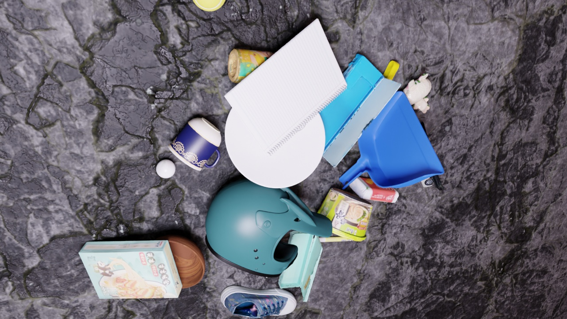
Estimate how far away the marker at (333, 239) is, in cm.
116.3
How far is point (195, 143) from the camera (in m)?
0.82
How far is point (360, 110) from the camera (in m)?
0.89
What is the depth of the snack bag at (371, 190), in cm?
109.4
